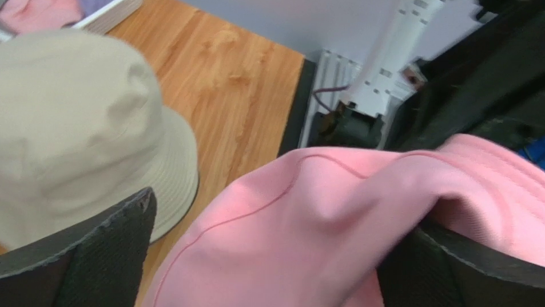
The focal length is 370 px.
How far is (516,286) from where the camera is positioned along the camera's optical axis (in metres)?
0.063

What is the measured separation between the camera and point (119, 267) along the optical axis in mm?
111

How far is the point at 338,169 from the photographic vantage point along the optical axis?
0.122 m

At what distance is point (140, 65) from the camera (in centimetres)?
36.9

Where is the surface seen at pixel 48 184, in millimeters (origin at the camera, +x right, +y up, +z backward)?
(-193, -26, -313)

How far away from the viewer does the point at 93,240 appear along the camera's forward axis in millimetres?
94

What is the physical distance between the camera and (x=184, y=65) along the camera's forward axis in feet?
2.349

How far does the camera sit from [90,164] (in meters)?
0.318

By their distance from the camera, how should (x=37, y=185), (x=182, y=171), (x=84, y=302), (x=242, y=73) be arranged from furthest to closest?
(x=242, y=73) > (x=182, y=171) > (x=37, y=185) > (x=84, y=302)

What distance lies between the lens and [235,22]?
87.4 cm

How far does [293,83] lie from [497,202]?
2.319 ft

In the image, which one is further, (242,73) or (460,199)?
(242,73)

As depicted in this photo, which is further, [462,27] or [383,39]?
[462,27]

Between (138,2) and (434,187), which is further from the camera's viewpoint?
(138,2)

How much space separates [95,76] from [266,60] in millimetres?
514

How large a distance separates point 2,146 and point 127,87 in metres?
0.111

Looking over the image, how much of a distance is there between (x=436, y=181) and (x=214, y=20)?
2.615ft

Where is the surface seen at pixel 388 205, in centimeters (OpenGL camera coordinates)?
(3.2, -1.5, -10.5)

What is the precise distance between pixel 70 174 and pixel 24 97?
74 millimetres

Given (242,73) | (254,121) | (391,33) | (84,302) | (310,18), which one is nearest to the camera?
(84,302)

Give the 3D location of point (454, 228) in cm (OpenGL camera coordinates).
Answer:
(5.1, -2.1, -10.6)

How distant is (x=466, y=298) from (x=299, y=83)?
748mm

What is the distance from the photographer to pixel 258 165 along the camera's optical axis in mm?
648
